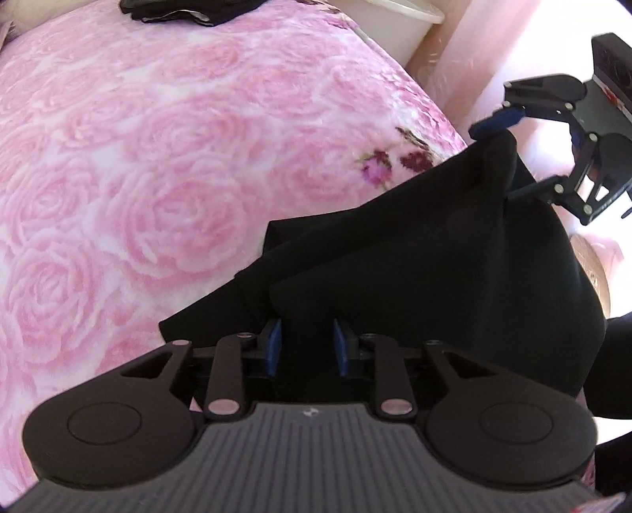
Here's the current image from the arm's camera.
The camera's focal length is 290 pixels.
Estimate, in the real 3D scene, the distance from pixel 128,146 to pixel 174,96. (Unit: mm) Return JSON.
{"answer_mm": 89}
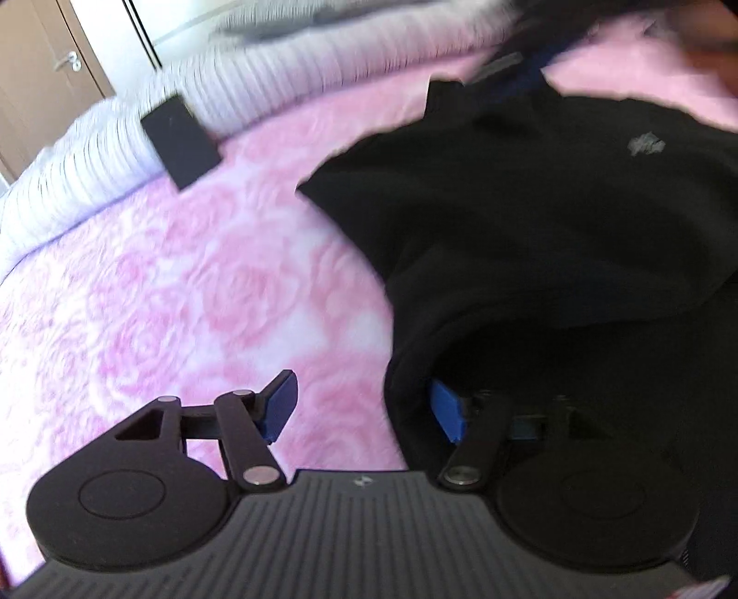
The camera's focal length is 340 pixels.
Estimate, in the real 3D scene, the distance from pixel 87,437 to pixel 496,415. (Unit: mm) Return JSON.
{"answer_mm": 310}
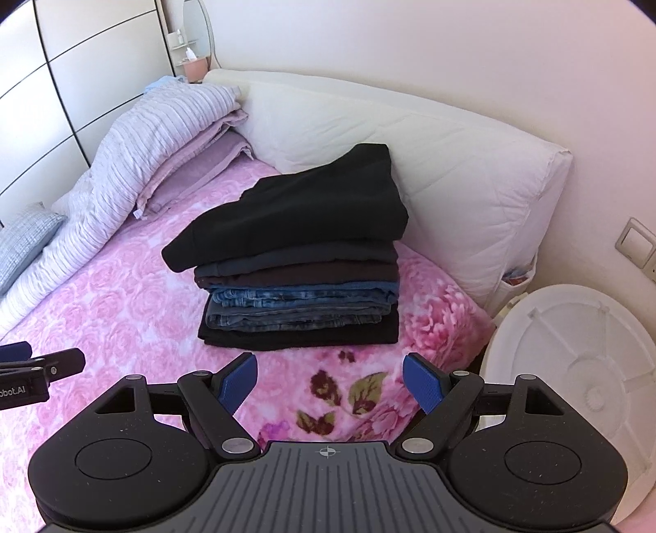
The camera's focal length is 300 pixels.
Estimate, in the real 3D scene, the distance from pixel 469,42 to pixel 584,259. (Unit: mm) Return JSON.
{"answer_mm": 488}
